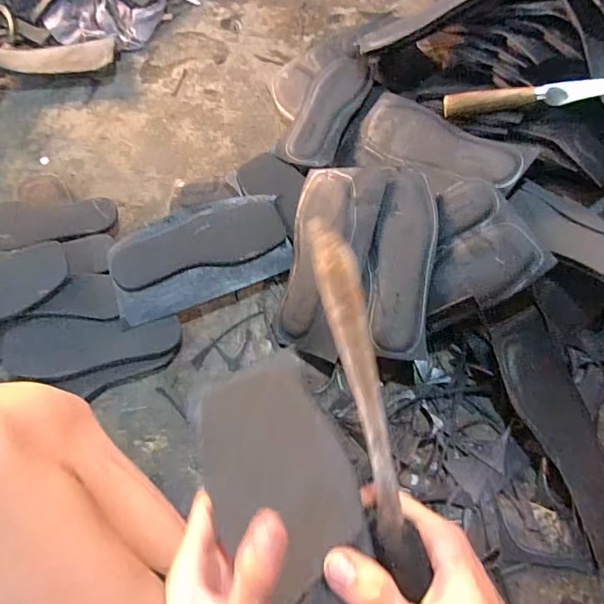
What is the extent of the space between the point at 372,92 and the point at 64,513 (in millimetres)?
725

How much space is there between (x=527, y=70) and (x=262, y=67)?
19.62 inches

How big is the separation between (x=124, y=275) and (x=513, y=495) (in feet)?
1.969

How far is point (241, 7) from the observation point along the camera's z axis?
0.937 m

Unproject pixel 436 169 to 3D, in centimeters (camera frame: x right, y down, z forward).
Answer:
(19.8, -19.7, 63.0)

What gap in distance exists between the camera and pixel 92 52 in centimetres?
85.8

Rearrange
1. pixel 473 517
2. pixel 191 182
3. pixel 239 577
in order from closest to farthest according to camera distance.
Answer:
pixel 239 577
pixel 473 517
pixel 191 182

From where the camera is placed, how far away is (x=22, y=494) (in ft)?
1.004

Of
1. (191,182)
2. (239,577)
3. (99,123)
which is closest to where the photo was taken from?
(239,577)

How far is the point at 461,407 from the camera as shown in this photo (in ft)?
2.043

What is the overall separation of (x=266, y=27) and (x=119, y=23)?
307mm

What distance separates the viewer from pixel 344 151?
27.75 inches

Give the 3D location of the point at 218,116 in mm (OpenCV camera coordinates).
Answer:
(-160, -357, 824)

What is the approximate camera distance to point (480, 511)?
555 millimetres

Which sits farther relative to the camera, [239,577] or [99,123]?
[99,123]

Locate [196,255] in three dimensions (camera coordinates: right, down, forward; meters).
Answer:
(-0.159, -0.072, 0.664)

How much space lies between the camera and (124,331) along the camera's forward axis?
2.131 feet

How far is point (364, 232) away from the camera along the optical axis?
24.88 inches

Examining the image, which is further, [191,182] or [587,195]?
[191,182]

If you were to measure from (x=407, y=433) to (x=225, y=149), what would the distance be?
57.2 cm

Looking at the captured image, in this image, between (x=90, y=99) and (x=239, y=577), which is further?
(x=90, y=99)

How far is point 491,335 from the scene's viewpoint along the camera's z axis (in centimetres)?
59.5

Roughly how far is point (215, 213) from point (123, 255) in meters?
0.146
